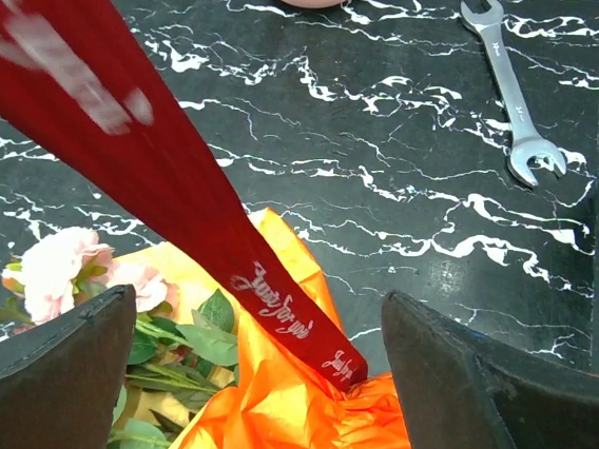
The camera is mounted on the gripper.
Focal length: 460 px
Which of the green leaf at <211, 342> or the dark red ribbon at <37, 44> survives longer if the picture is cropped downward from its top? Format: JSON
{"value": "the green leaf"}

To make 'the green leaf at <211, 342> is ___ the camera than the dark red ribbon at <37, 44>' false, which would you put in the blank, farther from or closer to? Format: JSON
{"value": "closer to"}

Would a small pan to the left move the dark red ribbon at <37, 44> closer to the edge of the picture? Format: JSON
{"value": "no"}

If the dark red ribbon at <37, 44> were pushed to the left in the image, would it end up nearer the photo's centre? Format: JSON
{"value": "no"}

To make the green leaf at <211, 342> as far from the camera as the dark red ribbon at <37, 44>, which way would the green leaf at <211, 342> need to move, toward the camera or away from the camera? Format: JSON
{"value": "toward the camera"}

